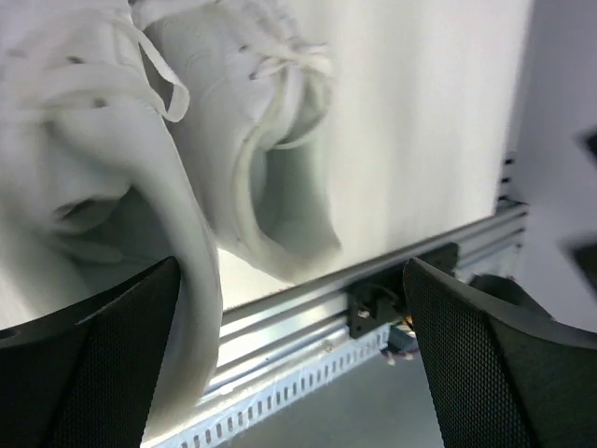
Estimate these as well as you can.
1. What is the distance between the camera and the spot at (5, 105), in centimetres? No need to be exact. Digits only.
12
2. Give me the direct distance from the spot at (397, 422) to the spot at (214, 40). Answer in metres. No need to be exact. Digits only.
0.55
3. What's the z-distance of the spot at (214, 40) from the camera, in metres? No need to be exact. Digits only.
0.16
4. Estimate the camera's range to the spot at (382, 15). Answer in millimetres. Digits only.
329
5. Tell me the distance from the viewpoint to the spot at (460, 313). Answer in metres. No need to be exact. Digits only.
0.10
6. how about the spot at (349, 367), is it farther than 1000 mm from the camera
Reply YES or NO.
NO
